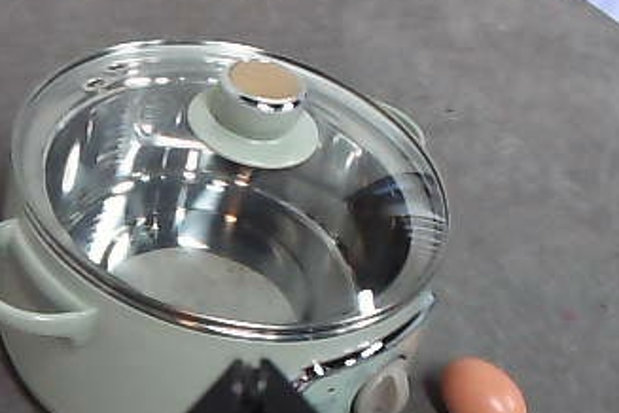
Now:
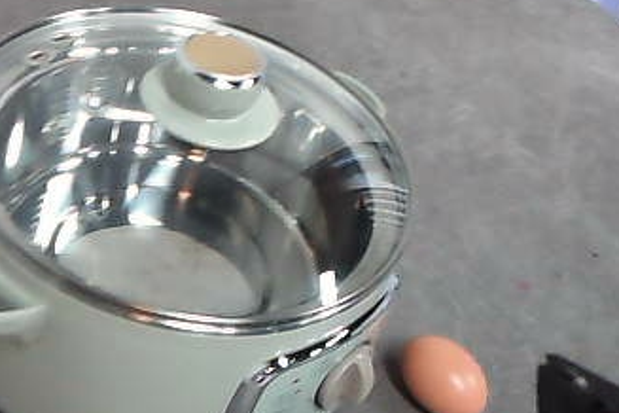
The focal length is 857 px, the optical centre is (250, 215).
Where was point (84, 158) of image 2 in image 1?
[136, 181]
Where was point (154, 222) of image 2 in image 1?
[201, 245]
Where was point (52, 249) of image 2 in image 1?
[104, 264]
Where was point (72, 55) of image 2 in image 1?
[127, 84]
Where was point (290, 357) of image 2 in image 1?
[326, 365]
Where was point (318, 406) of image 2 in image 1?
out of view
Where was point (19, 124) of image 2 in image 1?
[76, 149]
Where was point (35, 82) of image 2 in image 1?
[92, 108]
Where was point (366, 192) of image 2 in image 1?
[406, 219]
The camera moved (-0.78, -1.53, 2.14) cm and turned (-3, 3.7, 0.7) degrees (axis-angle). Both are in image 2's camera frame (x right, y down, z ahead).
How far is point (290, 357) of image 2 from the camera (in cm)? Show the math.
In image 1: (326, 365)
Lens distortion: small
With the camera's turn undone = (326, 365) rotated by (3, -3.7, -0.7) degrees = (272, 318)
Shift in y = 318 − 357 = -39 px
Pixels from centre = 318 − 215 = 103 px
Depth = (focal length × move down − pixels from centre × move ahead) ÷ shift = (857 × (-1.53) − 103 × 2.14) ÷ (-39) = (-1311.21 − 220.42) ÷ (-39) = -1531.63 ÷ (-39) = 39.3 cm
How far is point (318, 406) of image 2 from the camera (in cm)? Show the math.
In image 1: out of view, so can't triangulate
Estimated depth ≈ 42.6 cm
